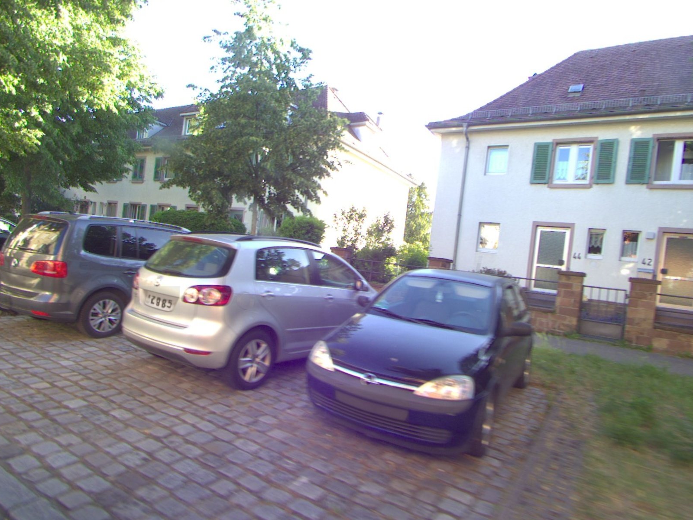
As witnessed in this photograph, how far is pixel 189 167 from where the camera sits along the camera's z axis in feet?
34.7

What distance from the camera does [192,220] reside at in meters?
17.9

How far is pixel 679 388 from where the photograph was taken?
5932mm

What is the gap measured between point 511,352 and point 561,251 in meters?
11.6

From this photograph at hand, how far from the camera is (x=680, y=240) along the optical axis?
1250 cm

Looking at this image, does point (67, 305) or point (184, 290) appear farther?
point (67, 305)

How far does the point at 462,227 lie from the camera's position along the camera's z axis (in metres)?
15.8

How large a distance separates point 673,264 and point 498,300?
11584mm

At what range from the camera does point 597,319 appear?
12.5 m

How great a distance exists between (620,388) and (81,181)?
22.2m

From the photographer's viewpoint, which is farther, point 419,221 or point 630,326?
point 419,221

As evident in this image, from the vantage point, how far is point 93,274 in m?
5.77

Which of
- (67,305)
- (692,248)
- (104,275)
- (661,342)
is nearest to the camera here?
(67,305)

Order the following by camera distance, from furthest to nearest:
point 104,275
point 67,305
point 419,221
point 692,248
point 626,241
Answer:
1. point 419,221
2. point 626,241
3. point 692,248
4. point 104,275
5. point 67,305

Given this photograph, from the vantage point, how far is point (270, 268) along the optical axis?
4772mm

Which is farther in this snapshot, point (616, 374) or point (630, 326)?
point (630, 326)

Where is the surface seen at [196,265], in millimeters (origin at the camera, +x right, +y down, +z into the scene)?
(-1698, 59, 4854)

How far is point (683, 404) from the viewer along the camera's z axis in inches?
202

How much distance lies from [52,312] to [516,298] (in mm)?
5712

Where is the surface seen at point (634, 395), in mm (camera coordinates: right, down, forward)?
(3692, 1679, 5404)

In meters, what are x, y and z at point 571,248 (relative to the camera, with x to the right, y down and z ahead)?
(7.33, -0.37, 13.84)

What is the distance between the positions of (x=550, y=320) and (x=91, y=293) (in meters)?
9.69

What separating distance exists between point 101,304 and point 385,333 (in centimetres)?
426
